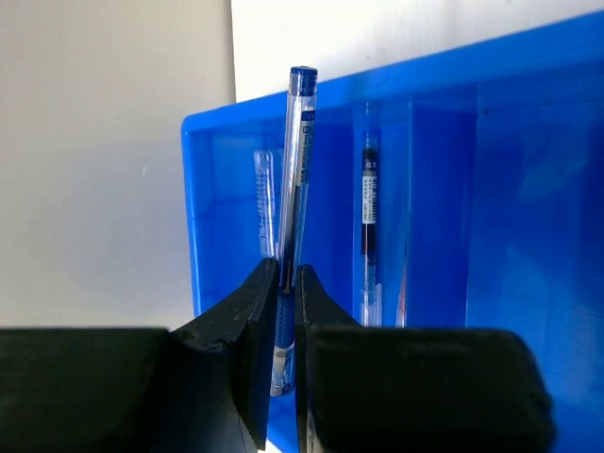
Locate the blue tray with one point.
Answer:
[529,171]

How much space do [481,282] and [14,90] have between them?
308 mm

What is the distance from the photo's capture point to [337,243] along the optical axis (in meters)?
0.244

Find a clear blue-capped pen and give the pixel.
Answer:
(297, 180)

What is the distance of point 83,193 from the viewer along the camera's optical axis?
10.83 inches

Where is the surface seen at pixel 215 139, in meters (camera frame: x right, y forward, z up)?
(-0.061, 0.262, 0.064)

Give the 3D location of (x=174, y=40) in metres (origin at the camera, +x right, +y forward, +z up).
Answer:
(-0.107, 0.308, 0.159)

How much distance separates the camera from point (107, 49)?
10.81 inches

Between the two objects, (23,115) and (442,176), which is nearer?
(442,176)

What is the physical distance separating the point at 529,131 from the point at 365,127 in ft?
0.297

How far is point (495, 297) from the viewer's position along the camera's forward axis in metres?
0.184

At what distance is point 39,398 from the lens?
30 mm

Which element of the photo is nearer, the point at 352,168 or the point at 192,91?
the point at 352,168

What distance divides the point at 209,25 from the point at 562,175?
303 mm

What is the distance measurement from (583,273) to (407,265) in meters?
0.074

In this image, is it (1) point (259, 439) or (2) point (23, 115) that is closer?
(1) point (259, 439)

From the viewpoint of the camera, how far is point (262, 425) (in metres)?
0.094

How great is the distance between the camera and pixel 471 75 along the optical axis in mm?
107

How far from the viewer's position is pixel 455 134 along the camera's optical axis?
17.1 cm
